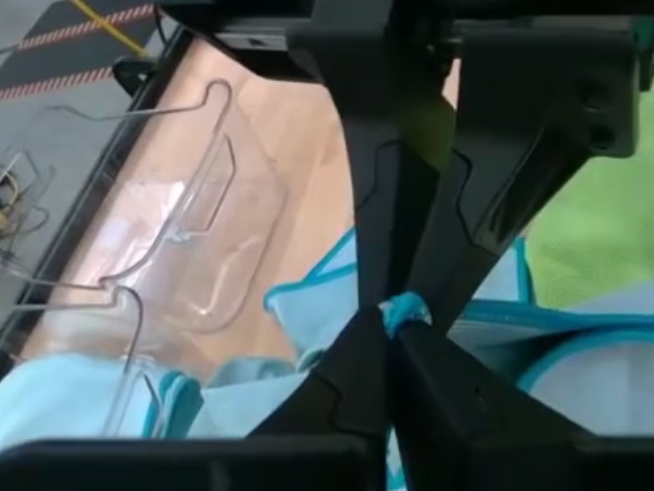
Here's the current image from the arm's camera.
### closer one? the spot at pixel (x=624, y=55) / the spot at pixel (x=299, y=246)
The spot at pixel (x=624, y=55)

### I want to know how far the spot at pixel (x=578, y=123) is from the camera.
4.3 inches

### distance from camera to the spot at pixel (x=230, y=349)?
15.1 inches

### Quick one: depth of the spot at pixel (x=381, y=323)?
3.8 inches

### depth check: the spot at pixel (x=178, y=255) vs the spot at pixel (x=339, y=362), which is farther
The spot at pixel (x=178, y=255)

